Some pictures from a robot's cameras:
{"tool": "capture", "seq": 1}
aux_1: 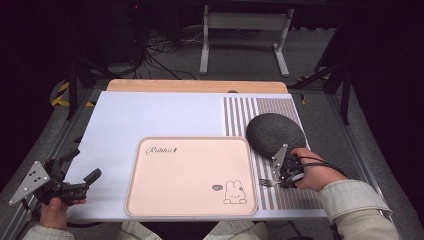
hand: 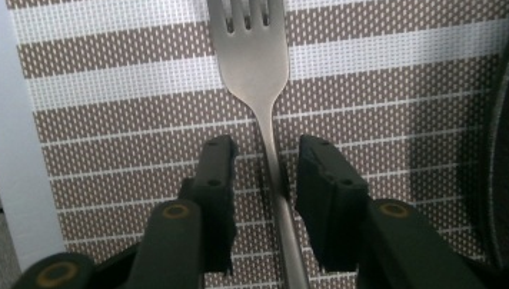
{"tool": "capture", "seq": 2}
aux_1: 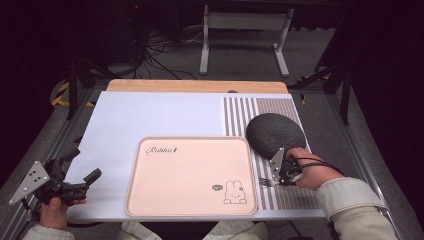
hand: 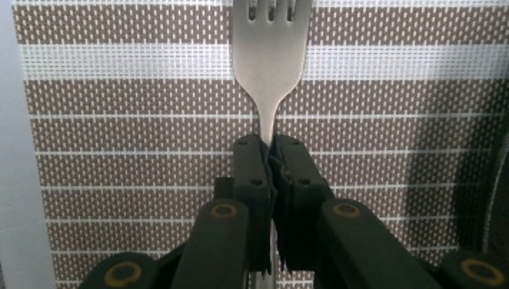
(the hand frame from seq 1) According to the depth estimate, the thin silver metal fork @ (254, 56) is 10.4 centimeters from the camera.
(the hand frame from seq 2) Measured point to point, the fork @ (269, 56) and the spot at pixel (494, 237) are 9.0 centimeters apart.
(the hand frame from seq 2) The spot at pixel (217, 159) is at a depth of 10.9 centimeters.
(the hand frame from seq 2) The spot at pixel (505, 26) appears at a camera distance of 10.5 centimeters.
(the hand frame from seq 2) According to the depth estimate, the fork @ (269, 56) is 10.0 centimeters from the camera.
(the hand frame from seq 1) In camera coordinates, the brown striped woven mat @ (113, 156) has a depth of 11.1 centimeters.
